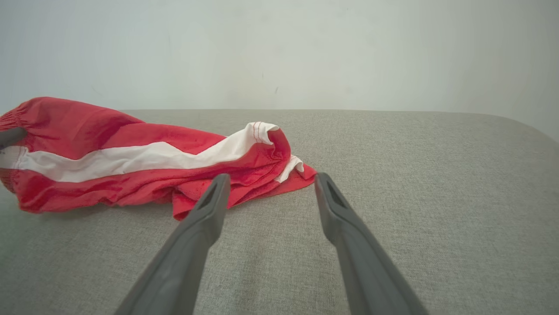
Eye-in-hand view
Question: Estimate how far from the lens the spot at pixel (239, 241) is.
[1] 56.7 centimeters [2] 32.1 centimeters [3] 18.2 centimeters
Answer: 3

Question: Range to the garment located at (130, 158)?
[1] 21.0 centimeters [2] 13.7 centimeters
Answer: 1

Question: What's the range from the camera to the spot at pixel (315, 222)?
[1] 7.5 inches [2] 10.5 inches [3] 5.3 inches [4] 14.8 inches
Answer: 1

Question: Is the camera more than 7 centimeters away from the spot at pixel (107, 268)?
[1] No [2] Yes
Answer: 2

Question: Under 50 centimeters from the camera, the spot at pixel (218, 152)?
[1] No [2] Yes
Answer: 2

